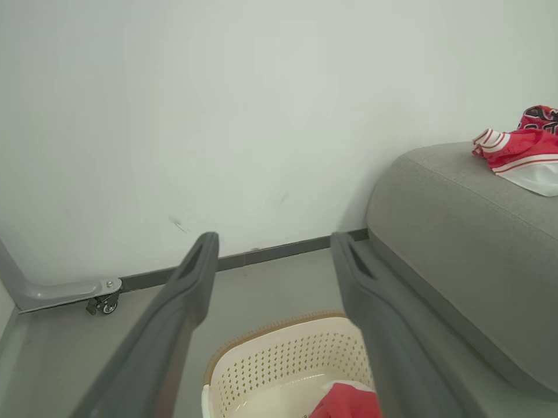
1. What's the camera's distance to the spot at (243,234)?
30.1 in
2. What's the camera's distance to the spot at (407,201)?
26.7 in
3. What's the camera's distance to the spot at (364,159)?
30.6 in
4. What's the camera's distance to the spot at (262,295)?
29.2 in
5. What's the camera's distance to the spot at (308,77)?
23.6 in
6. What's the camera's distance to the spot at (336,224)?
34.5 in
